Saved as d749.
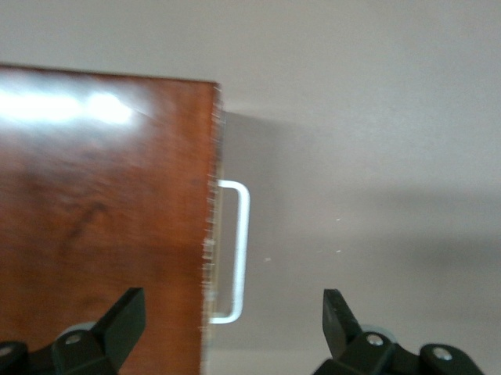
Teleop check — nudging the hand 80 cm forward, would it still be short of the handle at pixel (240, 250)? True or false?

false

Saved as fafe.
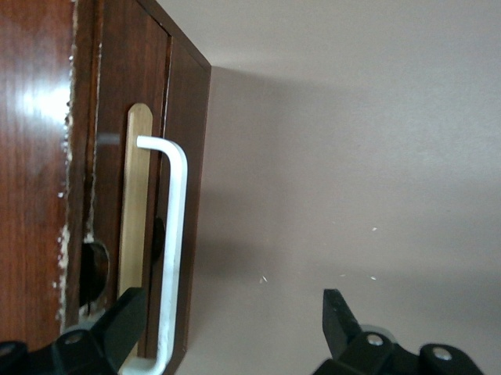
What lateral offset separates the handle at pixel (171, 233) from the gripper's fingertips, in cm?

left 4.1 cm

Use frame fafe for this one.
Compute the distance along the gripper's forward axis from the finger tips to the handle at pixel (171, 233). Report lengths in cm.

3.0 cm

